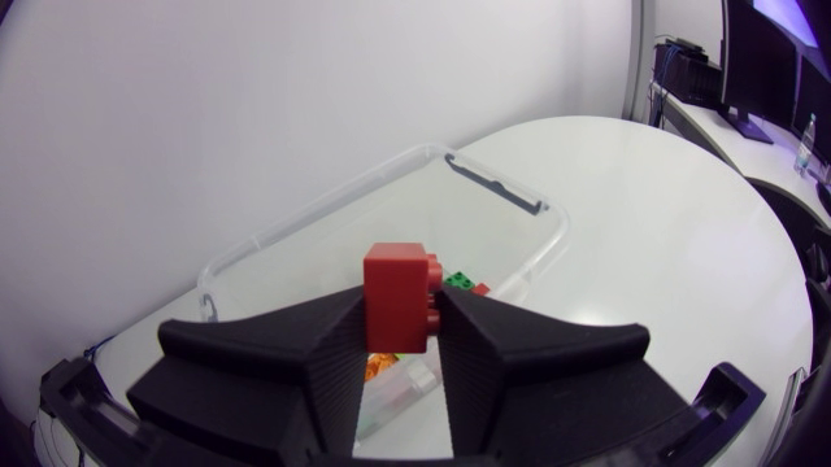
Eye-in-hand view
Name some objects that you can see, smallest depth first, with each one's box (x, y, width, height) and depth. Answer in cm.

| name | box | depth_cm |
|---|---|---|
| orange toy brick | [364, 243, 77, 110] | 8.5 |
| clear plastic container | [197, 144, 372, 294] | 30.5 |
| green toy brick | [444, 271, 31, 20] | 35.5 |

